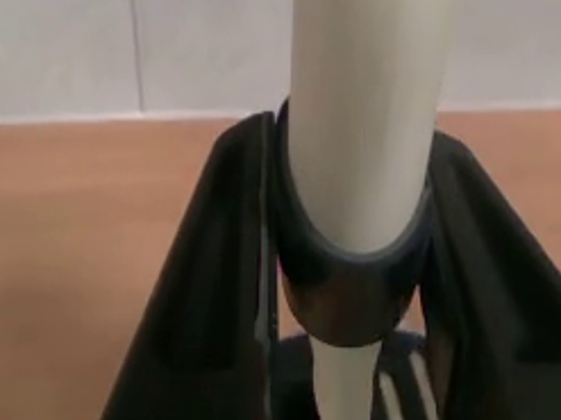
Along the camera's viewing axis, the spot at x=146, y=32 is 69cm out.
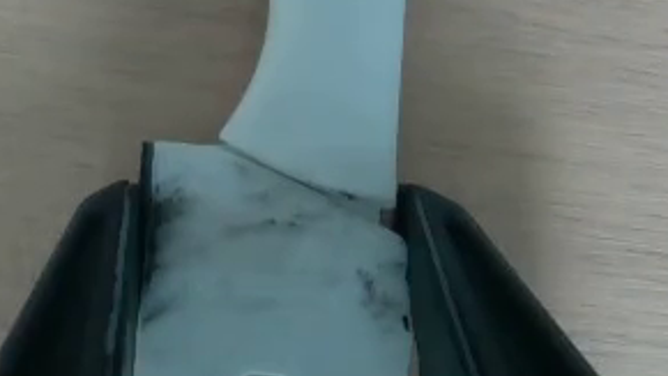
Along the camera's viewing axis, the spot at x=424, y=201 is 13cm out.
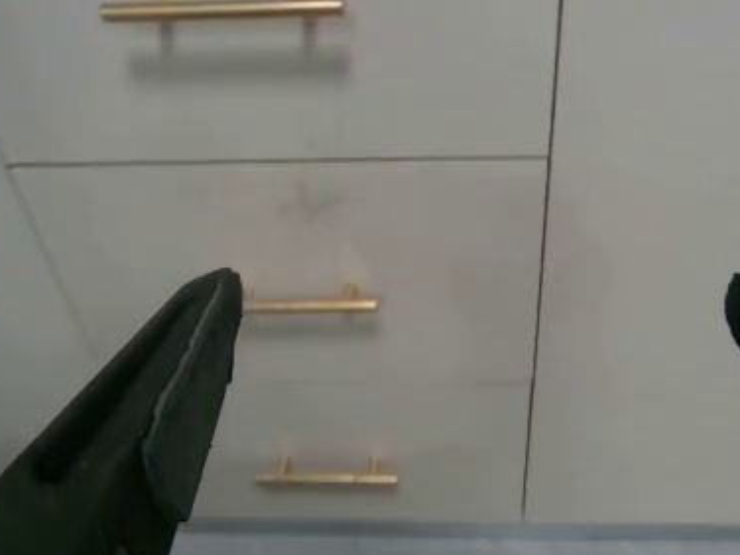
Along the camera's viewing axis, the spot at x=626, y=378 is 60cm out.
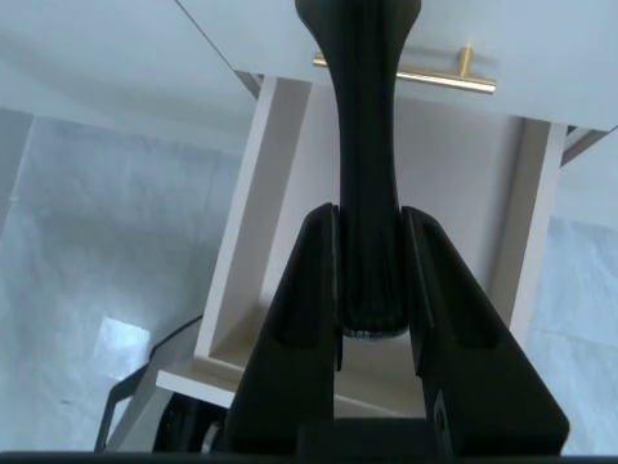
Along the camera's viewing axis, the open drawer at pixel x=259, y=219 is 57cm out.
